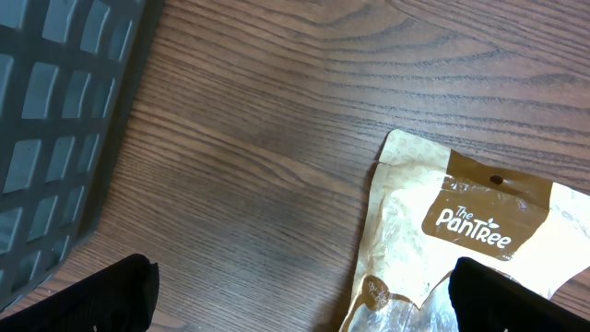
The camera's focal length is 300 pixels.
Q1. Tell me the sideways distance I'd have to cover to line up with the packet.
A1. Right by 4.2 inches

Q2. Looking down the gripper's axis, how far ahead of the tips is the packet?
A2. About 3.8 inches

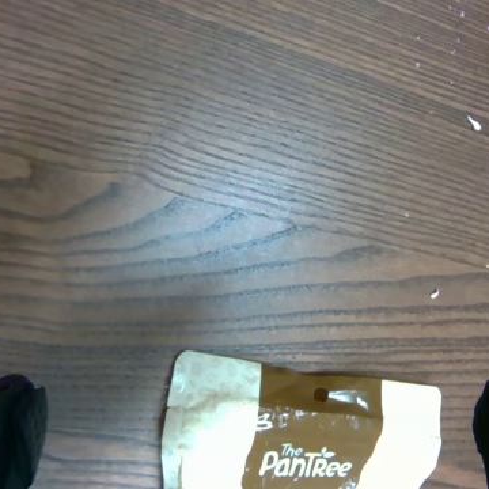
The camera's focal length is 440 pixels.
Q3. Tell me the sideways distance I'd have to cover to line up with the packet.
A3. Right by 0.4 inches

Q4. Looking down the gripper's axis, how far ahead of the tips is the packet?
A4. About 3.3 inches

